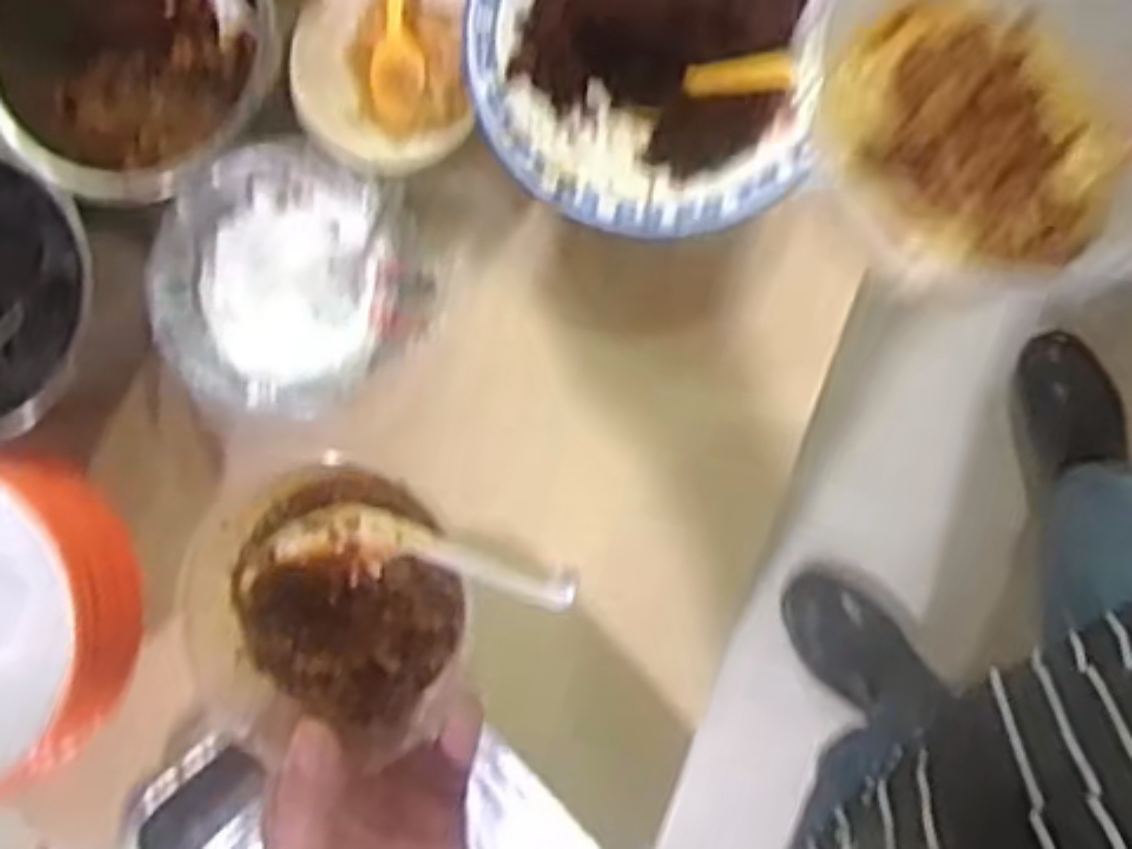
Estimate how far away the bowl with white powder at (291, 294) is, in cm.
73.1
